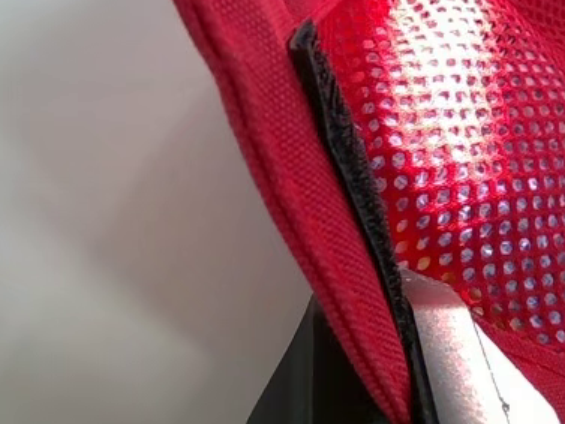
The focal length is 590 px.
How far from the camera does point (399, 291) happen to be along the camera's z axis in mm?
69

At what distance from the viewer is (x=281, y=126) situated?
0.062 m

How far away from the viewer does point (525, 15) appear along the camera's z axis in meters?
0.145

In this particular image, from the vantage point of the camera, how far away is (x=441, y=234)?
10.2cm

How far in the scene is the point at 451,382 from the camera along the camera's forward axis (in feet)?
0.201

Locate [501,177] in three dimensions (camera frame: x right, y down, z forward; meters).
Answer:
(0.041, -0.006, 0.108)

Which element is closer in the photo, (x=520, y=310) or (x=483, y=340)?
(x=483, y=340)

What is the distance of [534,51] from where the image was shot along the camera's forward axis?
12.7cm

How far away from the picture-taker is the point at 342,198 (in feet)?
0.216

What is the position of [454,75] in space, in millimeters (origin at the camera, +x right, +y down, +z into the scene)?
(34, -27, 114)

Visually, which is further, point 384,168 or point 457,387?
point 384,168

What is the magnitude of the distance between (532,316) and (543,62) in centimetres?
5.8

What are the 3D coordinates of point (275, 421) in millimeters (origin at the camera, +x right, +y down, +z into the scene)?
(-1, 22, 60)

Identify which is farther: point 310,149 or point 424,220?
point 424,220

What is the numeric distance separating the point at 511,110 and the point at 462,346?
0.221ft

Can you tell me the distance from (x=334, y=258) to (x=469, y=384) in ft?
0.065

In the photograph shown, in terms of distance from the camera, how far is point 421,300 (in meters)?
0.070

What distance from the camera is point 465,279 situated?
0.102 m

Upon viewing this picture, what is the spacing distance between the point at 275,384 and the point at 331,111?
1.23 inches

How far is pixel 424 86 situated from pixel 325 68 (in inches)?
1.80
